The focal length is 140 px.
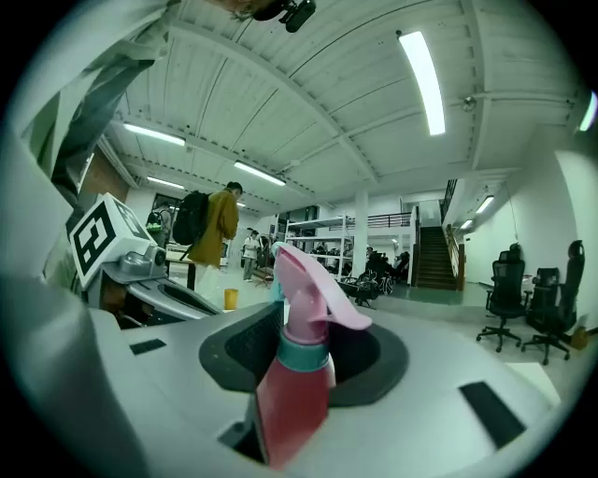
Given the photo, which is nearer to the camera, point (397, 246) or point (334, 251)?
point (334, 251)

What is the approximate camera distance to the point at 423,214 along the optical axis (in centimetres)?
388.4

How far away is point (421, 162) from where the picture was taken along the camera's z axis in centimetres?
203.5

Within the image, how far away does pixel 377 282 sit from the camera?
2.224 m

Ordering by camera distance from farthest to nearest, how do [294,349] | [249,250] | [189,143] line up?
1. [249,250]
2. [189,143]
3. [294,349]

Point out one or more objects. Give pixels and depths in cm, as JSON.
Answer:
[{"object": "teal collar", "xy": [305, 357], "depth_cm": 7.5}]

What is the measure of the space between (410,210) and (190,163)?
6637mm

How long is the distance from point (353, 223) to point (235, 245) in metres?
3.717

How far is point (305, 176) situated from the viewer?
10.799ft

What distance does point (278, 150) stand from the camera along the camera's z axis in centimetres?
250.1

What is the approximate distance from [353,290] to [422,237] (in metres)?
3.596

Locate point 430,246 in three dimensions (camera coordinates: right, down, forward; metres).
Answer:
(4.020, 0.363, 3.523)

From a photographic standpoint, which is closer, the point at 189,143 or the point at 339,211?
the point at 189,143

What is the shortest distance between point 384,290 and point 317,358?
10.344ft

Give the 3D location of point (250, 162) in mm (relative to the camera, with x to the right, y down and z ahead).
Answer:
(-1141, -1616, 2835)

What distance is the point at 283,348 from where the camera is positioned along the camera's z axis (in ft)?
0.257

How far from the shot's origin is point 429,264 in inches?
132.42

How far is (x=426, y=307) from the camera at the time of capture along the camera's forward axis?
6.146 ft
